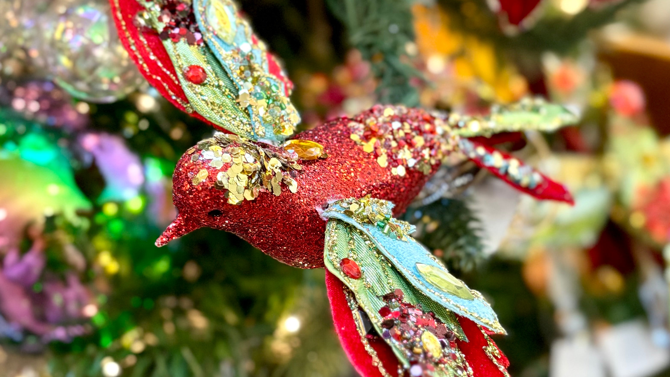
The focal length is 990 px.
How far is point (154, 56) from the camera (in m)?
0.510
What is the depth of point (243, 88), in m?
0.512
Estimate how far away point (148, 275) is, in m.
0.699
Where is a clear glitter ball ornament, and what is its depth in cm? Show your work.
Pixel: (87, 52)
Opposite edges: (67, 8), (111, 101)
Size in the image = sqrt((111 - 67)^2 + (101 - 8)^2) = 103 px
Real size ≈ 6.0 cm
Distance = focal length * real size / size in the image = 990 * 6.0 / 103 = 57.7 cm
